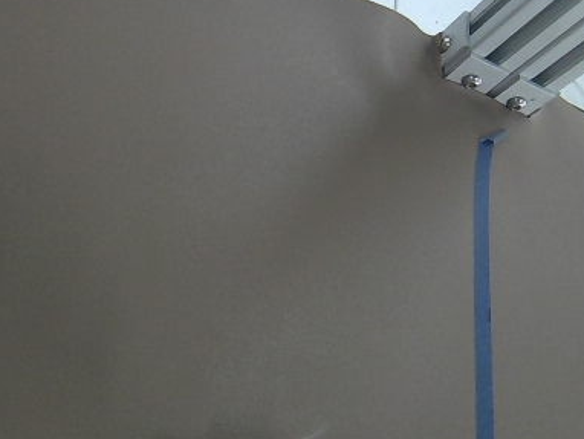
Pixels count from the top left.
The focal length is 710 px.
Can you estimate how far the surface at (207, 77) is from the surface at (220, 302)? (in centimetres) 10.9 cm
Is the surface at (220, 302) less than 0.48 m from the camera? yes
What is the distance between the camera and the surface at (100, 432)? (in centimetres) 24.3 cm
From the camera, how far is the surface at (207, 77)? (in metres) 0.330 m
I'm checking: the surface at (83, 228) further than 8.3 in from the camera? yes
